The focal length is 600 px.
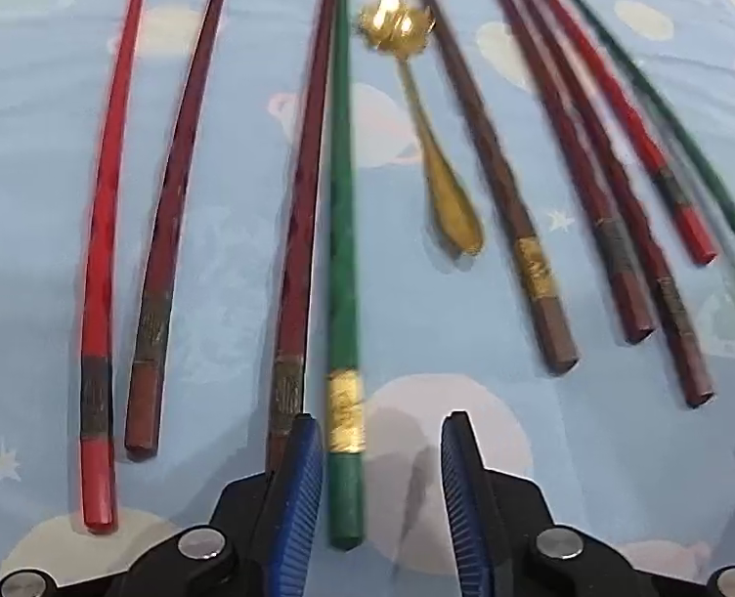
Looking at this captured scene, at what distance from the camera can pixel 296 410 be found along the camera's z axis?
0.134m

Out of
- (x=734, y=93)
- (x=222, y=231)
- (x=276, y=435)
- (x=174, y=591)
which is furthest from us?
(x=734, y=93)

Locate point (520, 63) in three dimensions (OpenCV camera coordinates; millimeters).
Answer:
(61, -93, 221)

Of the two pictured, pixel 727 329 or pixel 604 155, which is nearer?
pixel 727 329

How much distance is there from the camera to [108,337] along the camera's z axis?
13.6cm

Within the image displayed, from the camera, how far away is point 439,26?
0.726ft

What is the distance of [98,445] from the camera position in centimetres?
12.1

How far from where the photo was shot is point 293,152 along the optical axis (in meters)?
0.177

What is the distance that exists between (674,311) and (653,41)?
16.5 centimetres

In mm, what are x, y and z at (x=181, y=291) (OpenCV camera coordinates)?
(-47, -2, 148)

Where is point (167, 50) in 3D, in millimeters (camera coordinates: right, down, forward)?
(-72, -88, 193)

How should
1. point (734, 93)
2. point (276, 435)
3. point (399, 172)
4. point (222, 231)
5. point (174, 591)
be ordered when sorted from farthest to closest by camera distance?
point (734, 93)
point (399, 172)
point (222, 231)
point (276, 435)
point (174, 591)

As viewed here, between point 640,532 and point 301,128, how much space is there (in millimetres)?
152

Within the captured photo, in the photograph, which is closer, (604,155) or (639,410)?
(639,410)

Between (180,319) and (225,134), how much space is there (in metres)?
0.065

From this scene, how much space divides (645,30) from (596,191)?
0.455 ft

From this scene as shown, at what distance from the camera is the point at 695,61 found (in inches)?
9.93

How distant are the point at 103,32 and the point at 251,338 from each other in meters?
0.139

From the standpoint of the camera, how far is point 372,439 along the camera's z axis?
0.448 feet

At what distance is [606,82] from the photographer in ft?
0.721

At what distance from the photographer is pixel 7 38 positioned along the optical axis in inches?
7.34

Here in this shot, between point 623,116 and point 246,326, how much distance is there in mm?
164
